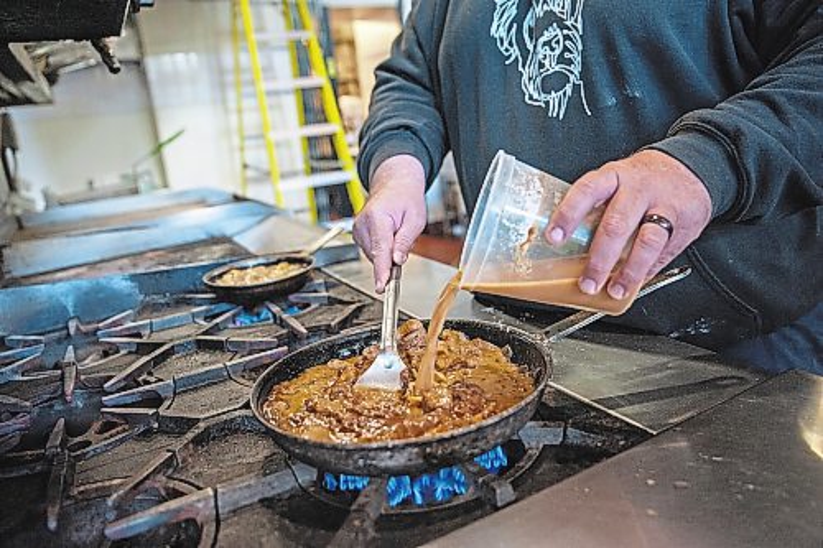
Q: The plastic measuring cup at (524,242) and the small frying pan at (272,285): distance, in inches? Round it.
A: approx. 26 in
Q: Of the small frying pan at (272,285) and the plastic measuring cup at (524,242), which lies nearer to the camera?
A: the plastic measuring cup
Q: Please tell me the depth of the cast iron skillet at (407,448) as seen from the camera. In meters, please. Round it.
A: approx. 0.90 m
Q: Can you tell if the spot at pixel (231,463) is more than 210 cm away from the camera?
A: no
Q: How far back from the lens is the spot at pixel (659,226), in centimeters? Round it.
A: approx. 94 cm
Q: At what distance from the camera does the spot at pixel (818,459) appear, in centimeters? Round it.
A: approx. 92 cm
